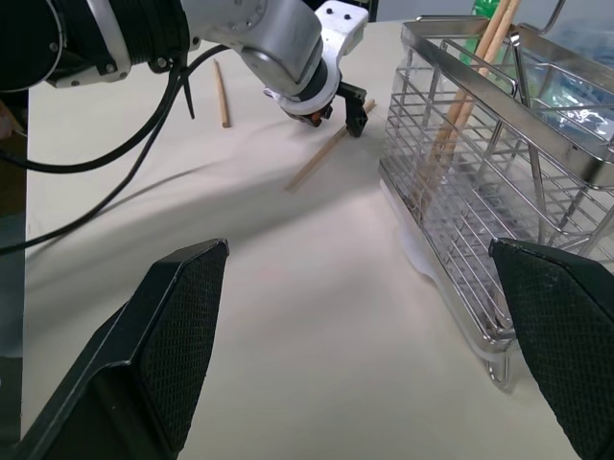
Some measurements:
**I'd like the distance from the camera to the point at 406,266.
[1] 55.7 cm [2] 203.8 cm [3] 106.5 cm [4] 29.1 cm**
4

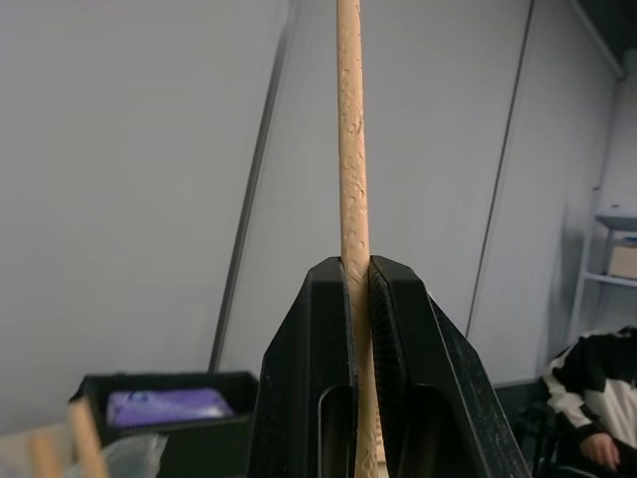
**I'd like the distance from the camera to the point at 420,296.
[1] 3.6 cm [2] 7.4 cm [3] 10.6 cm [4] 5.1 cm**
2

